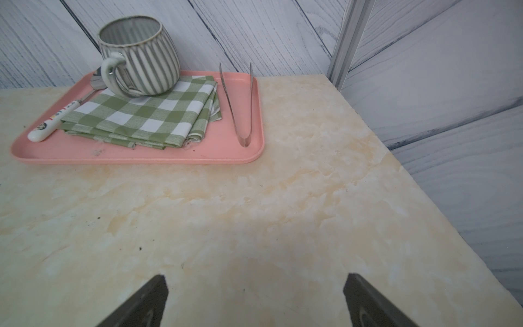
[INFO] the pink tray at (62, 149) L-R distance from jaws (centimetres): left 25
